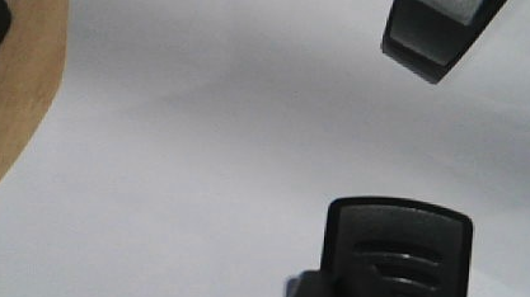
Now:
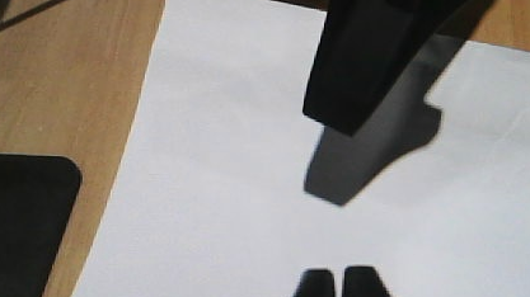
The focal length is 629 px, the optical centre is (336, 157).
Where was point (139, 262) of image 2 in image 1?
[75, 133]
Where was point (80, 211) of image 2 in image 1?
[6, 60]
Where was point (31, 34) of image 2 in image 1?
out of view
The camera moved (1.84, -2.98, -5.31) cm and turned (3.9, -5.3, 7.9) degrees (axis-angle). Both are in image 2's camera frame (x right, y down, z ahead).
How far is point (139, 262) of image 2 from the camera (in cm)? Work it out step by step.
Match in image 1: (75, 133)
Lens distortion: small
Corrected for the turn = (75, 133) rotated by (-3.9, 5.3, -7.9) degrees = (142, 207)
Disparity in y = 207 - 262 = -55 px
Pixels from centre = 207 - 157 = 50 px
Depth = (focal length · move down - pixels from centre · move ahead) / disparity = (629 · (-2.98) - 50 · (-5.31)) / (-55) = (-1874.42 - (-265.5)) / (-55) = -1608.92 / (-55) = 29.3 cm
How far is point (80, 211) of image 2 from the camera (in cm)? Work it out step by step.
Match in image 1: (6, 60)
Lens distortion: small
Corrected for the turn = (6, 60) rotated by (-3.9, 5.3, -7.9) degrees = (72, 147)
Disparity in y = 147 - 211 = -64 px
Pixels from centre = 147 - 157 = -10 px
Depth = (focal length · move down - pixels from centre · move ahead) / disparity = (629 · (-2.98) - (-10) · (-5.31)) / (-64) = (-1874.42 - 53.1) / (-64) = -1927.52 / (-64) = 30.1 cm
